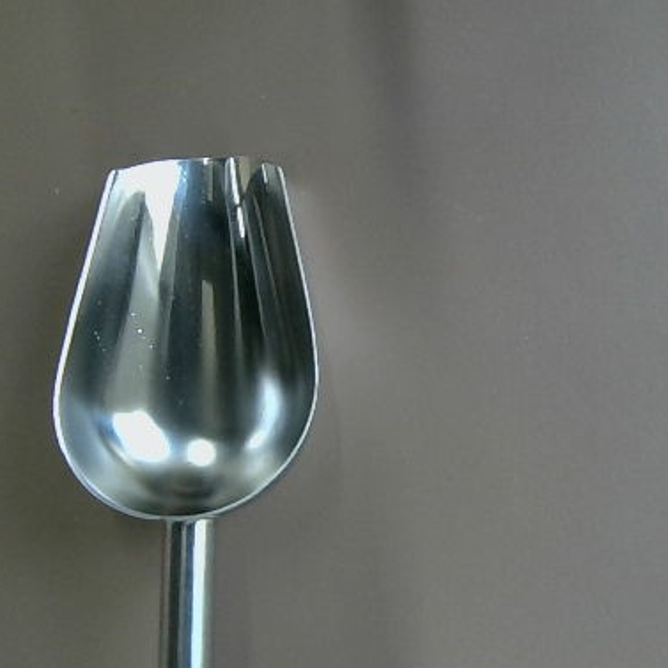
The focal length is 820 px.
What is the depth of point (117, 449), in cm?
31.0
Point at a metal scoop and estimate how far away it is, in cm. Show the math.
Location: (188, 360)
Edges: (56, 432), (272, 482)
Apparent span = √((272 - 56)² + (482 - 432)²) = 222 px
Real span ≈ 8.3 cm
Distance from the camera = focal length × real span / apparent span = 820 × 8.3 / 222 = 30.7 cm
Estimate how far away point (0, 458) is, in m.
0.339
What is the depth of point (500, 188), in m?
0.332
